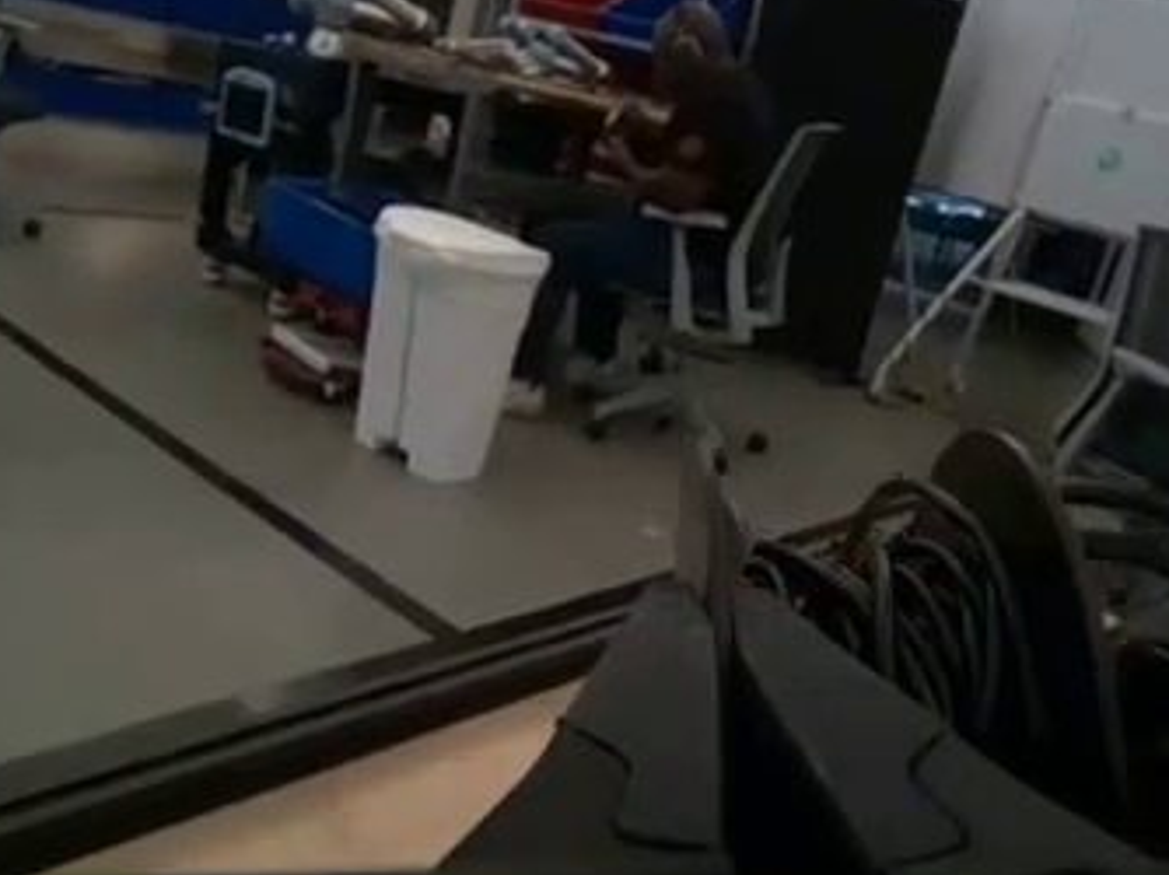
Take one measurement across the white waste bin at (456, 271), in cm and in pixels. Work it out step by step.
Real span ≈ 37.3 cm
Edge pixels: (373, 326), (509, 370)
Span in the image = √((509 - 373)² + (370 - 326)²) = 143 px
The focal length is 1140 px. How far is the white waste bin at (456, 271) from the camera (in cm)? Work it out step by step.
Distance from the camera = focal length · real span / span in the image = 1140 · 37.3 / 143 = 297.4 cm
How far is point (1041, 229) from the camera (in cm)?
493.3
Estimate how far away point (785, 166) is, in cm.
330.5
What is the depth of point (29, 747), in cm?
159.4
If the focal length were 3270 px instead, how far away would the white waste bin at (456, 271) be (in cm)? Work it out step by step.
Distance from the camera = focal length · real span / span in the image = 3270 · 37.3 / 143 = 852.9 cm
